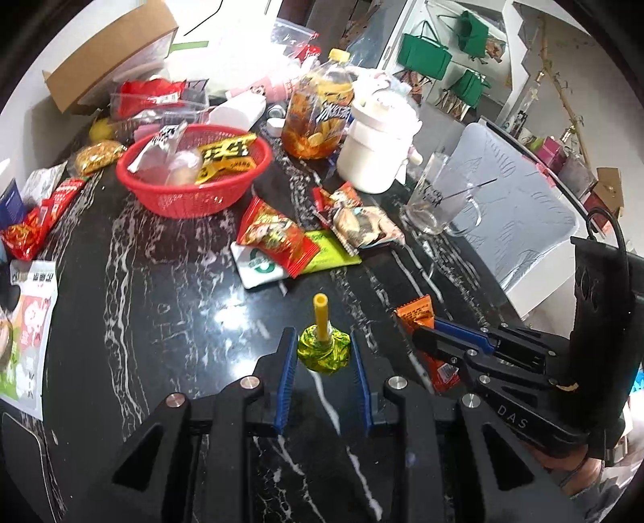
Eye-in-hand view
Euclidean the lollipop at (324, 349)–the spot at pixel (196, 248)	168 mm
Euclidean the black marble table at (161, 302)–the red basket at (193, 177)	146 mm
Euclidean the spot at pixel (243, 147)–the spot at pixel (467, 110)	2835 mm
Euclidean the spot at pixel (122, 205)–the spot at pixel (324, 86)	316 mm
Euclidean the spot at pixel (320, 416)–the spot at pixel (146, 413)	126 mm
